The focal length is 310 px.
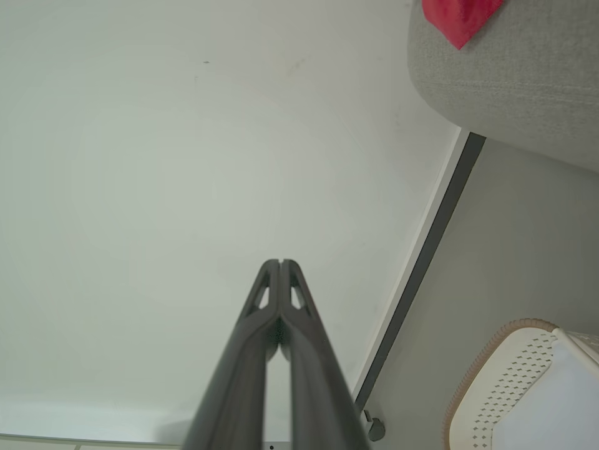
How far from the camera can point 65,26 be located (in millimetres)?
503

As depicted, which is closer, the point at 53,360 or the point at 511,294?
the point at 511,294

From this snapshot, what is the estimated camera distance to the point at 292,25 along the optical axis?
551 mm

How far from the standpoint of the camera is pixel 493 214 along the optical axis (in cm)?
63.7

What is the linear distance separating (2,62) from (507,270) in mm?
1005

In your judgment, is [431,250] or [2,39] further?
[431,250]

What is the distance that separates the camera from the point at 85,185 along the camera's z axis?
24.53 inches

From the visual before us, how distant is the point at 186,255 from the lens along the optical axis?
72.2 cm

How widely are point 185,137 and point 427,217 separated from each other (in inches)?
22.49

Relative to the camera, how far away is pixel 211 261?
73.7 centimetres

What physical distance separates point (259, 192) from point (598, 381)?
0.62 m

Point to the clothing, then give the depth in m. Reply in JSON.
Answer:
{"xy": [460, 19], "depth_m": 0.227}

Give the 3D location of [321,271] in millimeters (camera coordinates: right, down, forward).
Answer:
(55, 120, 785)

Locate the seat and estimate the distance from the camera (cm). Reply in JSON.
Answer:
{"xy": [560, 88], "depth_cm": 19.1}

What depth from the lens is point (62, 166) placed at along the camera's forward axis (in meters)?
0.60

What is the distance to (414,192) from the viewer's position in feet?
2.36

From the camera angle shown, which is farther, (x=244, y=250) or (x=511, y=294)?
(x=244, y=250)

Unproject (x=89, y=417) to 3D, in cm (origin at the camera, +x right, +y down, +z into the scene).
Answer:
(-72.9, 66.6, 94.3)

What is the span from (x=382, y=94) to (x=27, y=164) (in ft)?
2.40
